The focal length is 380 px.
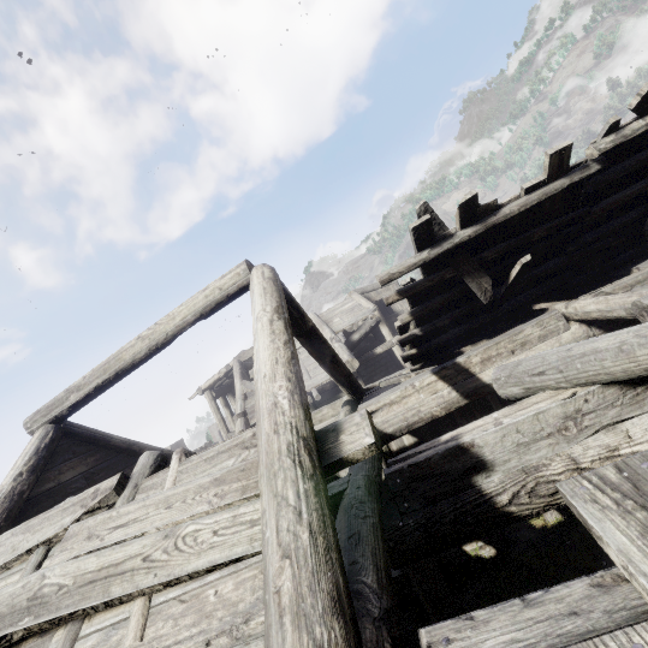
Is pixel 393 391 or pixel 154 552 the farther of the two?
pixel 393 391

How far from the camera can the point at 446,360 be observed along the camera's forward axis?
9.00 metres

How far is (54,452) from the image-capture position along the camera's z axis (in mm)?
6462

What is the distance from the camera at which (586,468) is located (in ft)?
12.0

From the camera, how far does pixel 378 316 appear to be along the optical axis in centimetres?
1796

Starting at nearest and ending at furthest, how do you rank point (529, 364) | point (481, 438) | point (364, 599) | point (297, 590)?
point (297, 590) < point (364, 599) < point (481, 438) < point (529, 364)

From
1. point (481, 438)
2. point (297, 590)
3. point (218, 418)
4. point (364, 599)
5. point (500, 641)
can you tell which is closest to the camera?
point (500, 641)

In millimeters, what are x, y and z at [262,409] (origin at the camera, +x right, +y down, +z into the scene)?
(-511, 698, 3164)

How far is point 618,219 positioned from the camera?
7971mm

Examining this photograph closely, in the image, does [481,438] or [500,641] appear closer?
[500,641]

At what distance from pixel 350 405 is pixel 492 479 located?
5.25 m

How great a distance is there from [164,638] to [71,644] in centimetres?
82

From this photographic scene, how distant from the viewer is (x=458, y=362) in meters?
7.77

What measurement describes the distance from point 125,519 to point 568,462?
12.9 feet

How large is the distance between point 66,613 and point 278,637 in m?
1.86

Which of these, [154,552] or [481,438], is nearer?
[154,552]

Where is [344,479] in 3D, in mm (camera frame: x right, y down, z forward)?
(208, 1685, 4301)

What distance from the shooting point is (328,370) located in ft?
27.8

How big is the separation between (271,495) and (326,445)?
76cm

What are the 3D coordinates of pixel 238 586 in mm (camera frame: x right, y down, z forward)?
(-542, 1636, 2458)

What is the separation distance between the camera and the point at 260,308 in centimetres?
467

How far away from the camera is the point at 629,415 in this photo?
370 cm

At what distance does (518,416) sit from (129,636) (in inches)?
140
